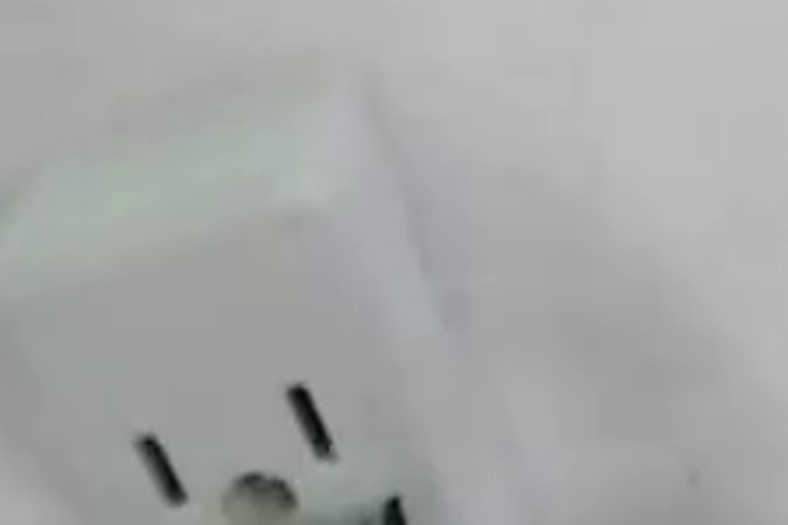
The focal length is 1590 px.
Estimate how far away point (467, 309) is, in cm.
11.8
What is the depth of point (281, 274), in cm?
11.6
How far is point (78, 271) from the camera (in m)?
0.117
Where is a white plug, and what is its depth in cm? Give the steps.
Pixel: (197, 313)
Endpoints: (88, 523), (465, 373)
Span in the image = √((465 − 88)² + (523 − 373)²) = 406 px
Physical span ≈ 3.3 cm
Depth = focal length × physical span ÷ span in the image = 1590 × 3.3 ÷ 406 = 12.9 cm
